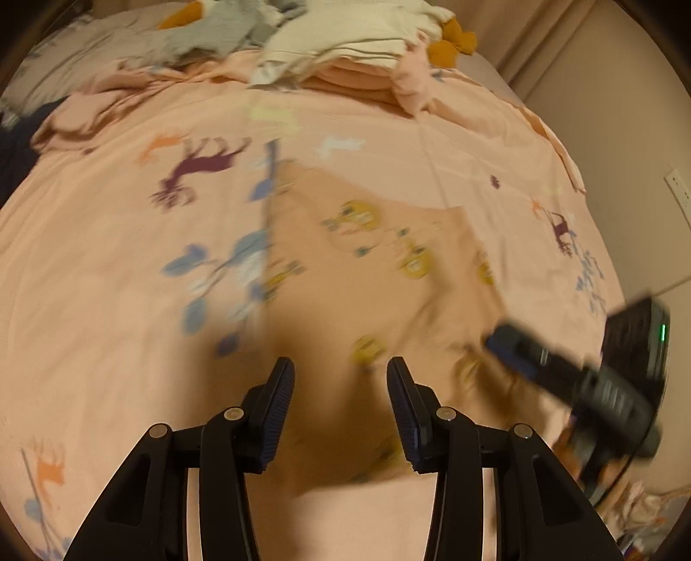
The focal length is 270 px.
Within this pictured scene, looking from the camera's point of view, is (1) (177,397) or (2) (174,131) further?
(2) (174,131)

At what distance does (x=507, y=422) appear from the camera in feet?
0.654

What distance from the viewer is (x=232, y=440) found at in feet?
0.213

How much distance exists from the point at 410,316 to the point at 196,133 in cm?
31.9

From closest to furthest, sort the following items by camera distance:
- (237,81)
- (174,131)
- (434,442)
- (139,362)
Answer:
(434,442), (139,362), (174,131), (237,81)

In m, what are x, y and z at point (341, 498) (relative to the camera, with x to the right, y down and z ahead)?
(-0.002, 0.140, 0.146)

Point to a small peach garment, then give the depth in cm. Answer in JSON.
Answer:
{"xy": [380, 276], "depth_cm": 19.9}

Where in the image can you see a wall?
(626, 130)

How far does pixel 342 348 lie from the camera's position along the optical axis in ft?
0.564

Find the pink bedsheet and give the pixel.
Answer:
(107, 268)

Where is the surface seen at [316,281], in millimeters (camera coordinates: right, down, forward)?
(-20, -10, 180)

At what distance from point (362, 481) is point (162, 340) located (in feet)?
0.564

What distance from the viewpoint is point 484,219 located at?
308 millimetres

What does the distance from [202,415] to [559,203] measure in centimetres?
68.6

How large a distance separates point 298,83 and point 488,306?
1.356ft

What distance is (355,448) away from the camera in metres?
0.159

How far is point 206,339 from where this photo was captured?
16.6cm

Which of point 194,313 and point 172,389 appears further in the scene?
point 194,313

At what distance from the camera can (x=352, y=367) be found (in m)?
0.171

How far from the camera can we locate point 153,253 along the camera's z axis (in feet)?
0.588
